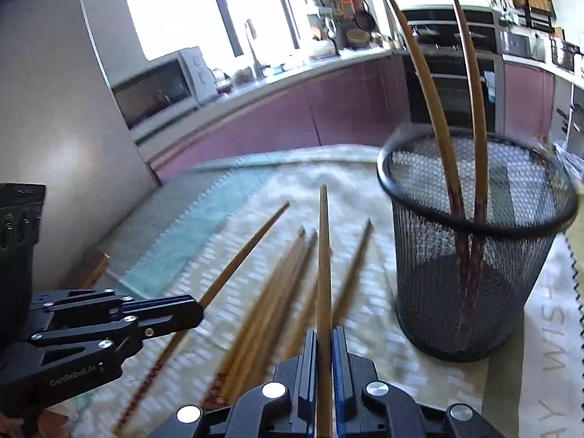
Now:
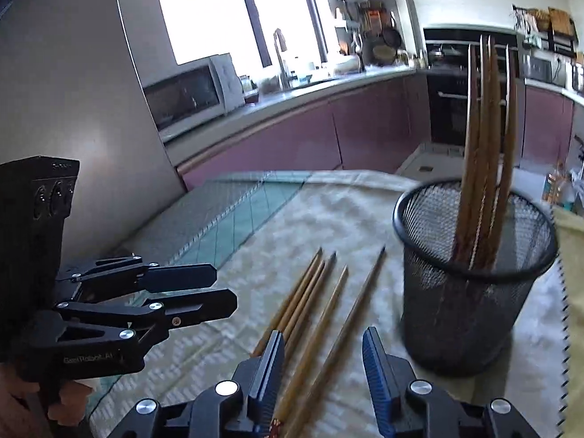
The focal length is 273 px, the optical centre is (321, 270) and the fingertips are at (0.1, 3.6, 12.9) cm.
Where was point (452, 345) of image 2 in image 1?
[456, 324]
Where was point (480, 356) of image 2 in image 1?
[490, 334]
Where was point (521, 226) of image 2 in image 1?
[527, 179]
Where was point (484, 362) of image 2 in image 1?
[495, 341]
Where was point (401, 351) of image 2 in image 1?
[399, 336]
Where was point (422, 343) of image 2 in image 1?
[421, 324]
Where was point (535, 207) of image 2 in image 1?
[541, 157]
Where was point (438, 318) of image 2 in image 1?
[440, 291]
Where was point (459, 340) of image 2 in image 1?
[464, 317]
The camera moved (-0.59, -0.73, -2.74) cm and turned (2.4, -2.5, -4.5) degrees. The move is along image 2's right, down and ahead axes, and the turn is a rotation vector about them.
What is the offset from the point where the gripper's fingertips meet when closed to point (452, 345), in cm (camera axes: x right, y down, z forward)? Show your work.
Match in image 1: (456, 324)
Lens distortion: too large to triangulate
Depth by eye ≈ 13.4 cm
Right of the camera ≈ 7.2 cm
Down from the camera ≈ 4.1 cm
From the fingertips = (right, down, depth) − fingertips = (7.2, 4.1, 13.4) − (0.1, 3.6, 12.9) = (7.1, 0.5, 0.5) cm
Between the fingers? no
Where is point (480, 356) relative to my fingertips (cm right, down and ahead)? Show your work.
Match in image 1: (490, 334)
Lens distortion: large, but it has little effect on this depth
With the camera's turn undone = (490, 334) rotated by (-2.4, 2.5, 4.5) degrees = (503, 362)
Disparity in x = 503 − 480 = 23 px
Pixels from centre = 503 − 321 = 182 px
Depth = (focal length × move right − pixels from centre × move ahead) ÷ disparity = (273 × (-0.59) − 182 × (-2.74)) ÷ 23 = (-161.07 − (-498.68)) ÷ 23 = 337.61 ÷ 23 = 14.7 cm
Right of the camera ≈ 10.2 cm
Down from the camera ≈ 5.5 cm
From the fingertips = (right, down, depth) − fingertips = (10.2, 5.5, 14.7) − (0.1, 3.6, 12.9) = (10.1, 1.9, 1.8) cm
Between the fingers? no
